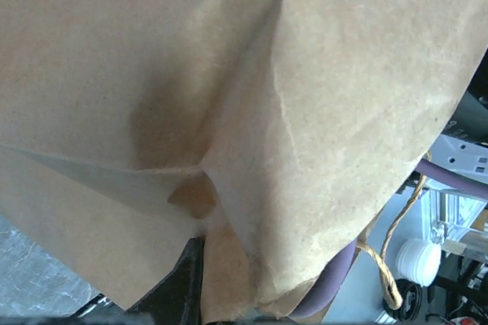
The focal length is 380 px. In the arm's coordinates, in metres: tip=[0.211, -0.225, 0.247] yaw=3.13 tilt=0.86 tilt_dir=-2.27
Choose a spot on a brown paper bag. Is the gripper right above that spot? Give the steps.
Brown paper bag: pixel (157, 113)
Where the gripper would land: (44, 160)
Gap right in the image ≈ -0.026 m (measured in the arm's xy plane; from this camera angle, the point appears right of the landing spot)
Gap up in the image ≈ 0.051 m
Image right, in the arm's axes = (cos(yaw), sin(yaw)) = (cos(3.13), sin(3.13)) = (-1.000, 0.012)
Image up, in the arm's axes = (-sin(yaw), cos(yaw)) = (-0.012, -1.000)
Move = gap right × image right + gap up × image up = -0.026 × (-1.000, 0.012) + 0.051 × (-0.012, -1.000) = (0.025, -0.051) m
New position = tip + move = (0.211, -0.225) + (0.025, -0.051) = (0.236, -0.276) m
Distance to move = √(0.025² + (-0.051)²) = 0.057 m
Lined up (within 0.02 m)? 0.057 ≥ 0.02, so no
